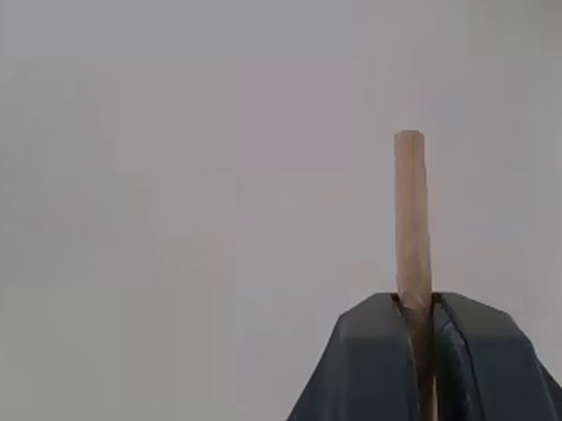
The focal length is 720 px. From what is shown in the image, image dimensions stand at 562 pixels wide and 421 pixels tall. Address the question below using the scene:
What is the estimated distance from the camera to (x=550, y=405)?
0.213 feet

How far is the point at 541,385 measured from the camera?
2.65 inches

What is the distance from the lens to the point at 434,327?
0.285 ft

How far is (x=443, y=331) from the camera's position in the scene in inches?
3.20
